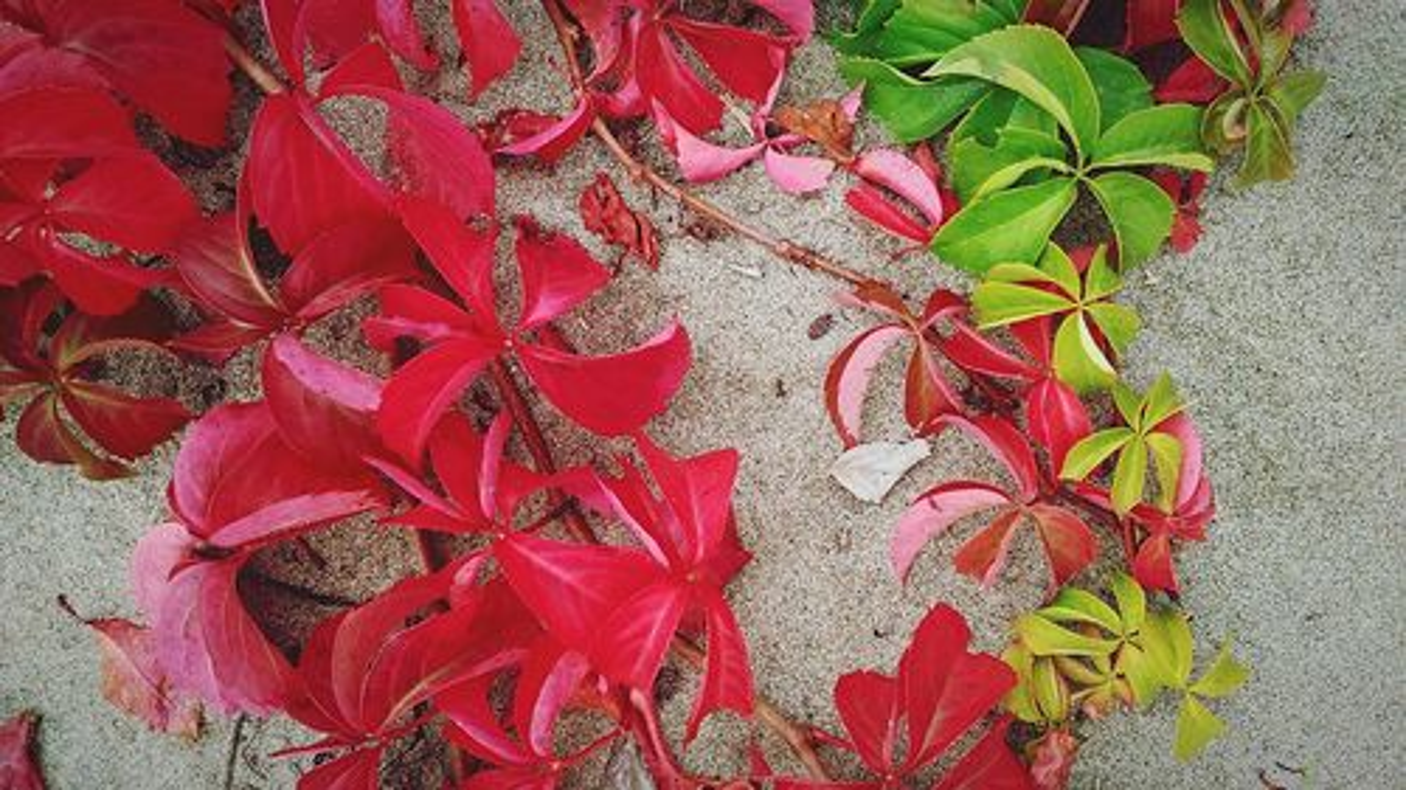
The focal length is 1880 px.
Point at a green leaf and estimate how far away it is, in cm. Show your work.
Location: (1033, 74)
Edge pixels: (965, 43), (1098, 111)
Apparent size = √((1098 − 965)² + (111 − 43)²) = 149 px
Real size ≈ 5.3 cm
Depth = focal length × real size ÷ apparent size = 1880 × 5.3 ÷ 149 = 66.9 cm
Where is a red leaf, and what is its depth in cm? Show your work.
Location: (254, 482)
Edge pixels: (175, 462), (375, 507)
Apparent size = √((375 − 175)² + (507 − 462)²) = 205 px
Real size ≈ 7.6 cm
Depth = focal length × real size ÷ apparent size = 1880 × 7.6 ÷ 205 = 69.7 cm
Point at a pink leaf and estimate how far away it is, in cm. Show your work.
Location: (611, 380)
Edge pixels: (538, 386), (687, 372)
Apparent size = √((687 − 538)² + (386 − 372)²) = 150 px
Real size ≈ 5.4 cm
Depth = focal length × real size ÷ apparent size = 1880 × 5.4 ÷ 150 = 67.7 cm
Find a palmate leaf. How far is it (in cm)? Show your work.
Location: (1039, 161)
Edge pixels: (954, 158), (1199, 141)
Apparent size = √((1199 − 954)² + (158 − 141)²) = 246 px
Real size ≈ 9.0 cm
Depth = focal length × real size ÷ apparent size = 1880 × 9.0 ÷ 246 = 68.8 cm
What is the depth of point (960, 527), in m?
0.75
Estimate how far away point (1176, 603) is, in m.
0.74
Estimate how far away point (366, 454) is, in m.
0.69
